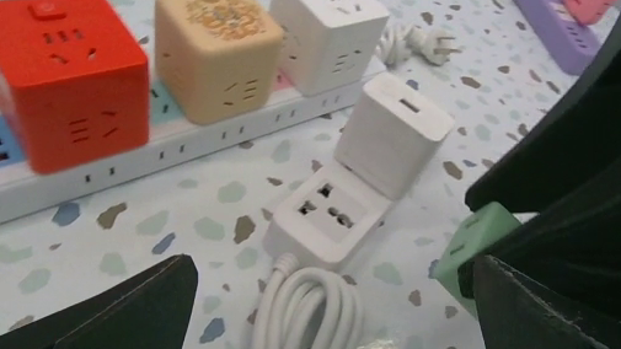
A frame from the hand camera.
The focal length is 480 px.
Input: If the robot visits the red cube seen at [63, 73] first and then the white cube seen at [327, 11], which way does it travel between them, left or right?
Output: right
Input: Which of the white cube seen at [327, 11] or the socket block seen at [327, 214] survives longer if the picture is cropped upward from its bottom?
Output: the white cube
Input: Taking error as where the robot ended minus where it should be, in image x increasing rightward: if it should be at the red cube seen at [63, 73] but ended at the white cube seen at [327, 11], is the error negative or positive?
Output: positive
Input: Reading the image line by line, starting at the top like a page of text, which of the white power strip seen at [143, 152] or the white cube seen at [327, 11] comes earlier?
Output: the white cube
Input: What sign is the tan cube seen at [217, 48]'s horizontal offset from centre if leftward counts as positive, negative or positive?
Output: positive
